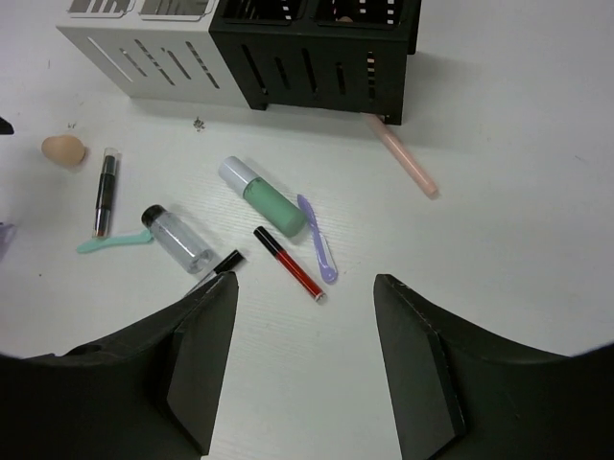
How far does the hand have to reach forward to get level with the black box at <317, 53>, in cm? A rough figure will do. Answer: Something like 27 centimetres.
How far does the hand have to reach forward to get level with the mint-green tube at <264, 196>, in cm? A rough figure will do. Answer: Something like 21 centimetres.
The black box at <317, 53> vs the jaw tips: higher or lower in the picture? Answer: The black box at <317, 53> is higher in the picture.
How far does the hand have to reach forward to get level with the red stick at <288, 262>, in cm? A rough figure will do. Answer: Something like 15 centimetres.
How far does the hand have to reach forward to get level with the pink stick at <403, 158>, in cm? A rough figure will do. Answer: Something like 25 centimetres.
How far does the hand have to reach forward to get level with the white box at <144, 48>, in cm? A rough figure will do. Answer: Something like 33 centimetres.
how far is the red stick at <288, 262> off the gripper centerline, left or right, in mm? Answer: 17 millimetres to the left or so.
